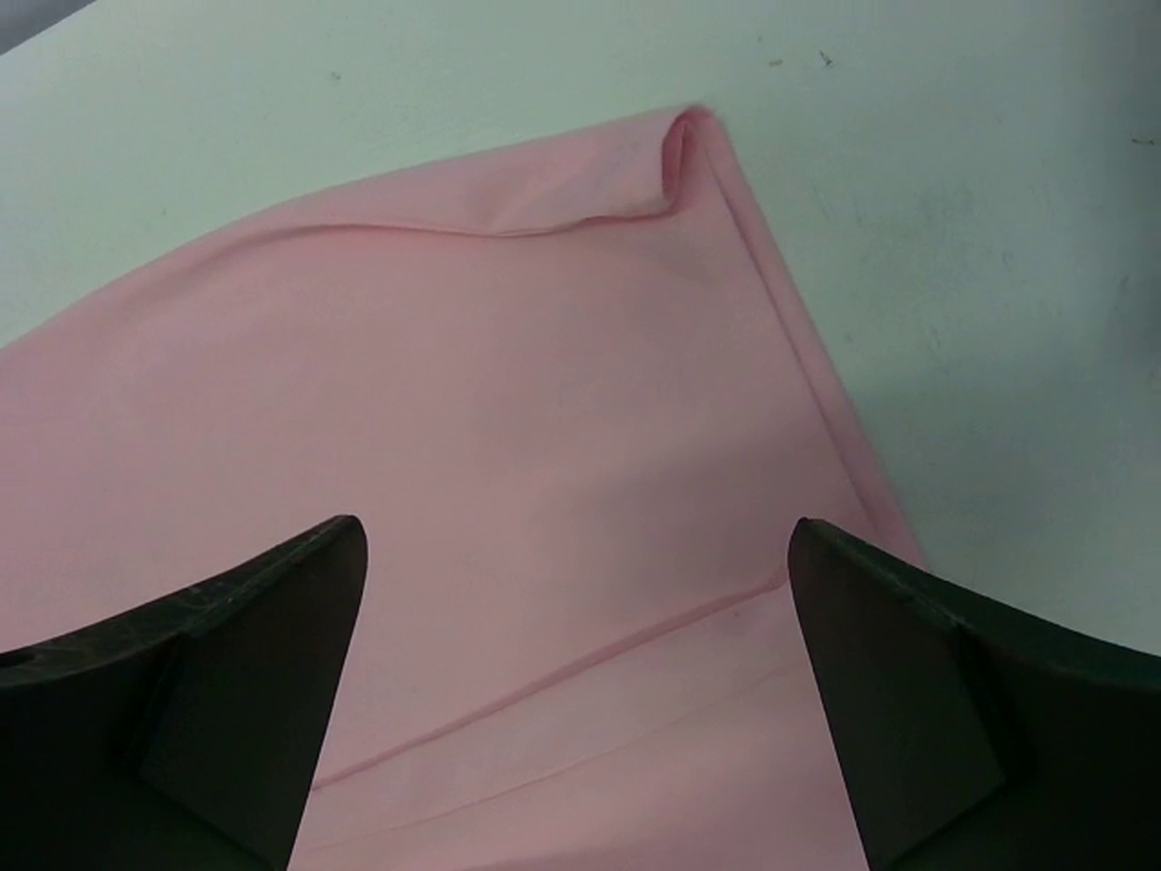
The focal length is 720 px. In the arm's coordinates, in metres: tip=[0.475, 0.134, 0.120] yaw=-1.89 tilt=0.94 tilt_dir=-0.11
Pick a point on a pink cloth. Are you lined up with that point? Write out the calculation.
Pink cloth: pixel (537, 358)
Going straight down, the gripper lands at: (650, 498)
Gap right in the image ≈ -0.044 m
Gap up in the image ≈ 0.052 m
Image right, in the arm's axes = (cos(yaw), sin(yaw)) = (cos(-1.89), sin(-1.89)) = (-0.314, -0.949)
Image up, in the arm's axes = (-sin(yaw), cos(yaw)) = (0.949, -0.314)
Move = gap right × image right + gap up × image up = -0.044 × (-0.314, -0.949) + 0.052 × (0.949, -0.314) = (0.063, 0.025) m
Target = tip + move = (0.475, 0.134) + (0.063, 0.025) = (0.538, 0.159) m
Length of the move = √(0.063² + 0.025²) = 0.068 m
Lined up (within 0.02 m)? 0.068 ≥ 0.02, so no
